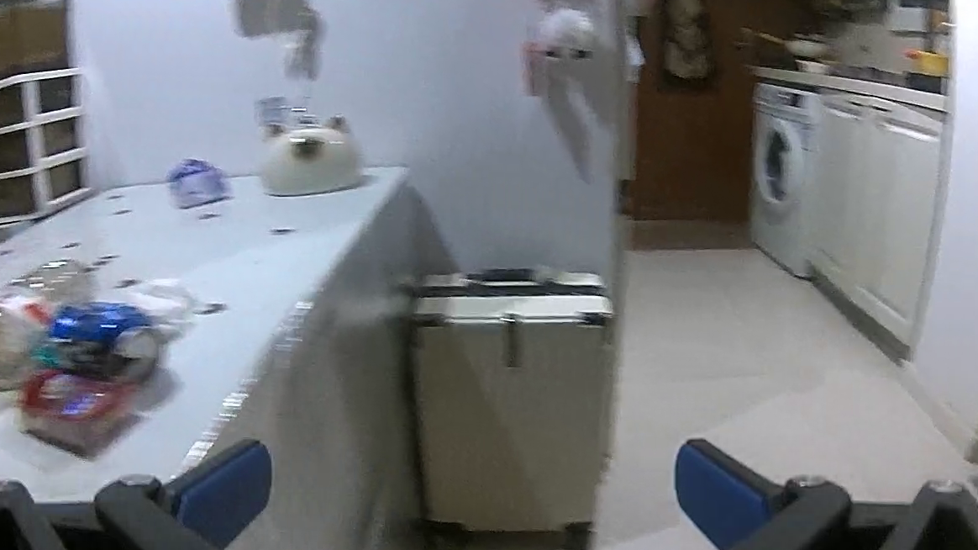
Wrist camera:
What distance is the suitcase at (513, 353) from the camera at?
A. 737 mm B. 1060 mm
B
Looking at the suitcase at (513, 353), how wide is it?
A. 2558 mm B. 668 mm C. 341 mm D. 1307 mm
C
